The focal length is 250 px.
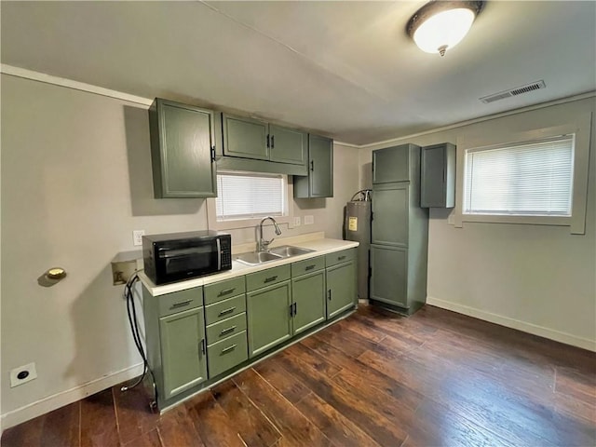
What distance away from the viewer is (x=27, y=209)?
66.2 inches

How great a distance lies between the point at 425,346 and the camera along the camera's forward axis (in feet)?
8.13

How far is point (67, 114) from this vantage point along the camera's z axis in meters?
1.78

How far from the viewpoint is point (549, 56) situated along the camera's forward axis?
5.27 feet

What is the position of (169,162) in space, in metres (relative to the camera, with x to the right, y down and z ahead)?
(-1.00, -0.47, 1.98)

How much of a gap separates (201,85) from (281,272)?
1656 mm

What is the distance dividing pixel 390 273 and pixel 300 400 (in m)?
1.92

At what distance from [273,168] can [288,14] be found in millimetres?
1543

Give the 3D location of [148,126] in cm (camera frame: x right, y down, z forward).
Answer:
(-124, -81, 212)

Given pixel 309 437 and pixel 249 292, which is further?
pixel 249 292

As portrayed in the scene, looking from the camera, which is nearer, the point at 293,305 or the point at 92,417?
the point at 92,417

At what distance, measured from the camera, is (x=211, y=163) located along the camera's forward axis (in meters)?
2.19

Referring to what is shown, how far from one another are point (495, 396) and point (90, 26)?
3.35m

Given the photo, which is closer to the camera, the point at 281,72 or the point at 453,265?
the point at 281,72

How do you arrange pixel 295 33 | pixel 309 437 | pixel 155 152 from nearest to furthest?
pixel 295 33 < pixel 309 437 < pixel 155 152

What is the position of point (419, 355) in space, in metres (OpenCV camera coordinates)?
(1.12, 1.22, 2.35)

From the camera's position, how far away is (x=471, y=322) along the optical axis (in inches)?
115

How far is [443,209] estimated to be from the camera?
321 cm

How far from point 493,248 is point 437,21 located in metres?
2.56

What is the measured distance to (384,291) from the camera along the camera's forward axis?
130 inches

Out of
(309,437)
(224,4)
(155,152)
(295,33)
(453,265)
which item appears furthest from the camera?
(453,265)

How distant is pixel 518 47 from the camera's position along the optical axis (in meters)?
1.51

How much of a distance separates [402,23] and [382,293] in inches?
113
